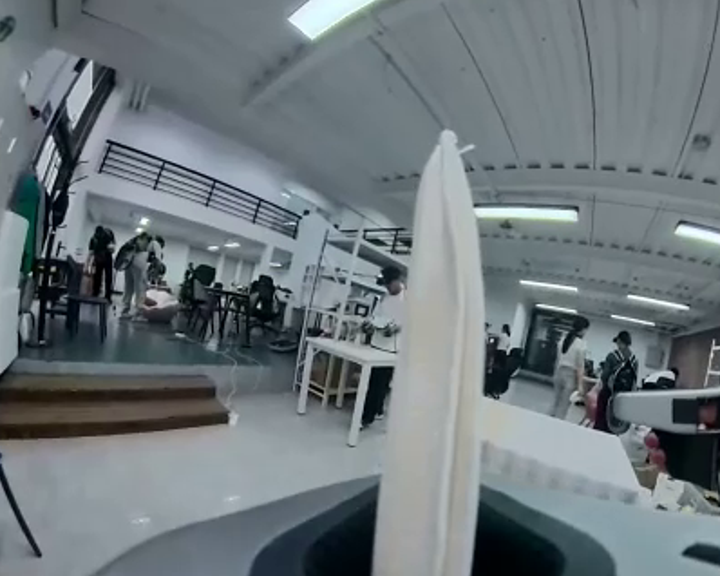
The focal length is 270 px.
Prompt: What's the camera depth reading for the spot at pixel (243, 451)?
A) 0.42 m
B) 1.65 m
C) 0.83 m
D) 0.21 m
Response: B

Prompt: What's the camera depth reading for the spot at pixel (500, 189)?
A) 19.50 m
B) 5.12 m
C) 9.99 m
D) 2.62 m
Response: D

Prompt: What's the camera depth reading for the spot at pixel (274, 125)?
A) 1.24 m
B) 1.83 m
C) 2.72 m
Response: C

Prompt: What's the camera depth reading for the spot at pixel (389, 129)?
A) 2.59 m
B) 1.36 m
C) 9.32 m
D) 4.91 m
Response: A

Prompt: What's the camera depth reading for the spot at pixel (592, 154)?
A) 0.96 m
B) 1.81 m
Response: B

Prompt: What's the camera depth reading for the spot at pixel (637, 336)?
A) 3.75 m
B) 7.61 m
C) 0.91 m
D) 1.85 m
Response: A

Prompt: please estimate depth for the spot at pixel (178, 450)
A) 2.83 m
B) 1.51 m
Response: B

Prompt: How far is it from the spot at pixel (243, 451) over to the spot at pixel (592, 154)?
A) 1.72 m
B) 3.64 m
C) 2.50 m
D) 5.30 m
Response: B

